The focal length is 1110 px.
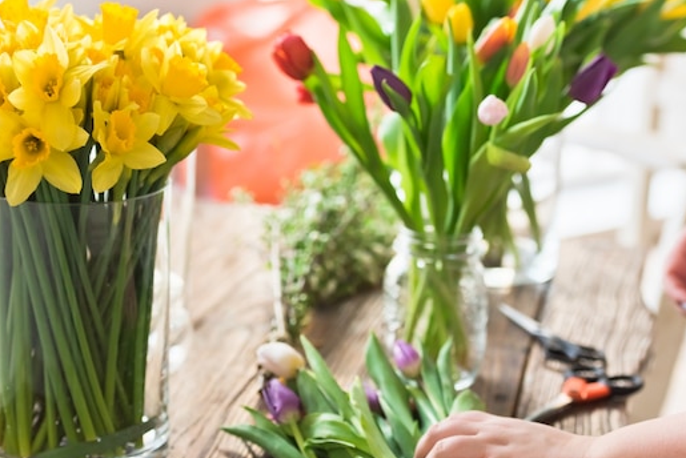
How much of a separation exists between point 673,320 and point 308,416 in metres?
0.90

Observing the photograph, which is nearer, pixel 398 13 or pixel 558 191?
pixel 398 13

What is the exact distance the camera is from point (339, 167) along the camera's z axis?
1526mm

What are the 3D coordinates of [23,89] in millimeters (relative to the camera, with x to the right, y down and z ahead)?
(-217, -94, 746)

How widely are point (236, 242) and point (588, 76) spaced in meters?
0.64

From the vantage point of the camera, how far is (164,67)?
31.6 inches

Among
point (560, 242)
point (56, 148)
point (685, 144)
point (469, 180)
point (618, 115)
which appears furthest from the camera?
point (618, 115)

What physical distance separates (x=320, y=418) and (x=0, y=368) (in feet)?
0.86

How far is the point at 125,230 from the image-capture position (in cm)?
84

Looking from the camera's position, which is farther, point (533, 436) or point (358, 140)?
point (358, 140)

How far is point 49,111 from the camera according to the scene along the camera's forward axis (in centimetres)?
76

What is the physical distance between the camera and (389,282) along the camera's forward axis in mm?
1179

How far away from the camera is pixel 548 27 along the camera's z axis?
1.03 metres

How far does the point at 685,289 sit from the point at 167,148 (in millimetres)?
595

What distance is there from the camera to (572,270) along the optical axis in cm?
153

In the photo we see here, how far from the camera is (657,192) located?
411 centimetres

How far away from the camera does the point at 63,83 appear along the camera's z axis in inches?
30.0

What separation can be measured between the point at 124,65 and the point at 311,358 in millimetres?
335

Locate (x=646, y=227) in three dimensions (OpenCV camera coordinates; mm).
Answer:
(734, -5, 2692)

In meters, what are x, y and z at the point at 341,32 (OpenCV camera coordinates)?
(0.00, -0.20, 1.14)

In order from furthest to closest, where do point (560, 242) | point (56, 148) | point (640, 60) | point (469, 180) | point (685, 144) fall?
point (685, 144) > point (560, 242) > point (640, 60) > point (469, 180) > point (56, 148)

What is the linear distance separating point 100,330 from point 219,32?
4.54 feet

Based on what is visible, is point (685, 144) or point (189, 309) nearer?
point (189, 309)
